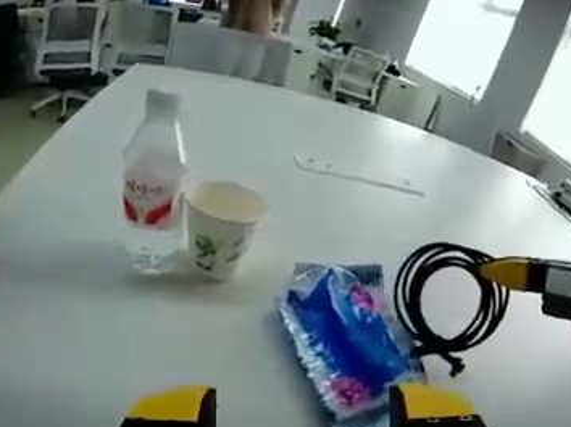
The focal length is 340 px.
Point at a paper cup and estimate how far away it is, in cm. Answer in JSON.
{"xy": [223, 228], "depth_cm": 28.2}
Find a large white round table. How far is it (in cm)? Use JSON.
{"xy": [68, 340], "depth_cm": 21.9}
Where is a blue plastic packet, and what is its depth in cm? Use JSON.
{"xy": [341, 345], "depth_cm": 27.8}
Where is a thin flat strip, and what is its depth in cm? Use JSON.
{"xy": [352, 174], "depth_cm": 64.6}
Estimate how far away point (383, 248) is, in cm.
47.5
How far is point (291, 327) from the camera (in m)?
0.285
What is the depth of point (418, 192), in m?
0.695
